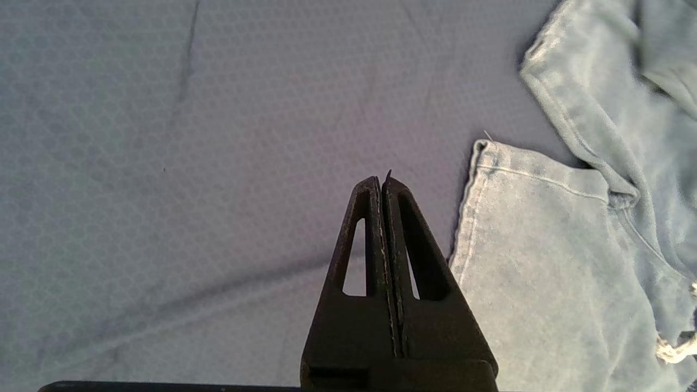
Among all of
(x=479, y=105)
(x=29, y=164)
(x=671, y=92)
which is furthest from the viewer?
(x=671, y=92)

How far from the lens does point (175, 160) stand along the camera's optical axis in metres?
0.224

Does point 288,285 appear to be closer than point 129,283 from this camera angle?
No

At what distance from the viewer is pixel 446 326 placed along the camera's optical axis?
0.076 meters

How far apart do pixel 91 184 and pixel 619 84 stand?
467 mm

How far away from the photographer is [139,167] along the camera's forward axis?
21.7 centimetres

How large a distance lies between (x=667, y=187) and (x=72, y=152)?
56.6 cm

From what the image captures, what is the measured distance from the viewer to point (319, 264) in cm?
26.8

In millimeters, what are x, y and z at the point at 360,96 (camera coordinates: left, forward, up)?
(-8, 263, 76)

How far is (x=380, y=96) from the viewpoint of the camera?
10.59 inches

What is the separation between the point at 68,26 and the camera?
0.662ft

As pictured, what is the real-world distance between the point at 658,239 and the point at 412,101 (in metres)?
0.369

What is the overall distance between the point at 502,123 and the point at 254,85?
0.216 metres

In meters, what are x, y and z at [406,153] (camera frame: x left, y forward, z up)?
(-0.045, 0.283, 0.036)

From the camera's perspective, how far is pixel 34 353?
0.683 feet

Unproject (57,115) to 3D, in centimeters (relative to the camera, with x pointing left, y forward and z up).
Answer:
(16.7, 20.2, 4.8)

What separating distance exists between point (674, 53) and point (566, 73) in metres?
0.165

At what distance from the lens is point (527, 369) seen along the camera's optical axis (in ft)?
1.190

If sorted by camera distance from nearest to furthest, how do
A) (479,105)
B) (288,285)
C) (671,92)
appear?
1. (288,285)
2. (479,105)
3. (671,92)

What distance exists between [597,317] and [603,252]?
0.075 meters

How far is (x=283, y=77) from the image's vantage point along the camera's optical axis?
0.241m

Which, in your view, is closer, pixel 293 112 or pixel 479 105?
pixel 293 112

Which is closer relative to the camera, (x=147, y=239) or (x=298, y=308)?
(x=147, y=239)
